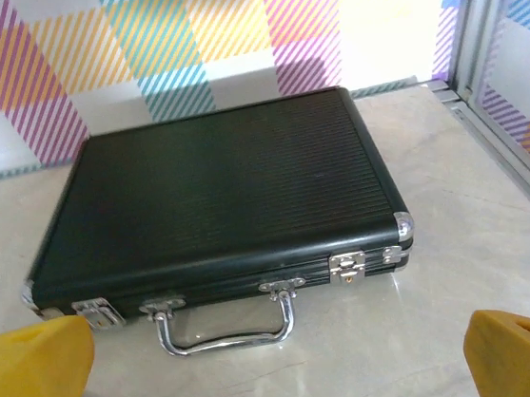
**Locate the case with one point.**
(229,193)

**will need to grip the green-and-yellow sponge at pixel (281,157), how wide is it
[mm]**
No green-and-yellow sponge in view, so I can't say.

